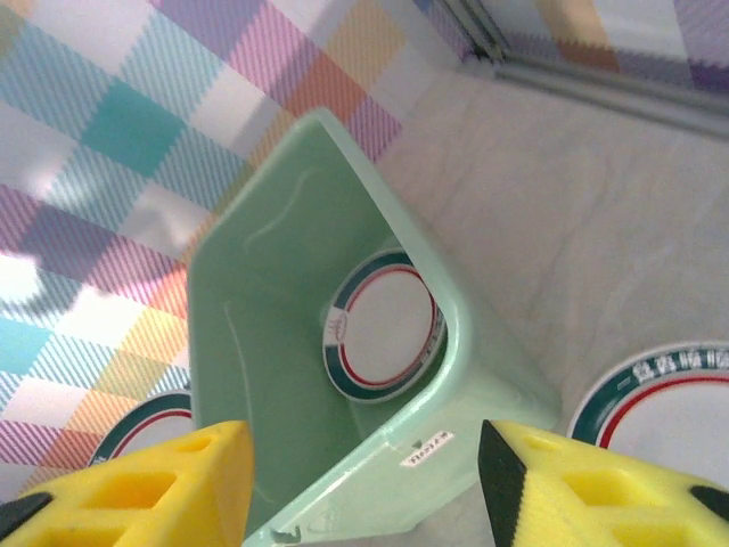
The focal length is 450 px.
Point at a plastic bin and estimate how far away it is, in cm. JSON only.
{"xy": [337, 475], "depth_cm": 25.2}
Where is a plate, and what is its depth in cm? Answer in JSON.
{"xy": [385, 325], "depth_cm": 51.8}
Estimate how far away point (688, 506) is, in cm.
5.9
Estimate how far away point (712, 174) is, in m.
0.354
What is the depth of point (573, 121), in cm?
46.4
